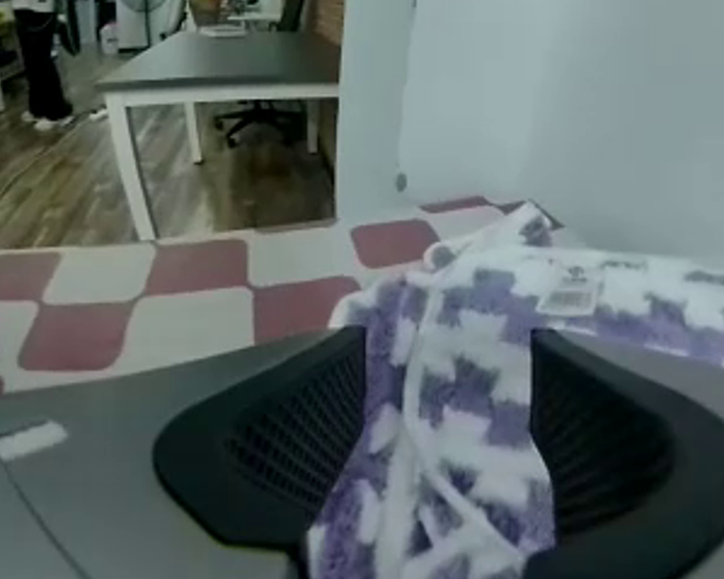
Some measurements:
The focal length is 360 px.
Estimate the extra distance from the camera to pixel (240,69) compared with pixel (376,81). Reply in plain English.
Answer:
It's 508 mm farther away.
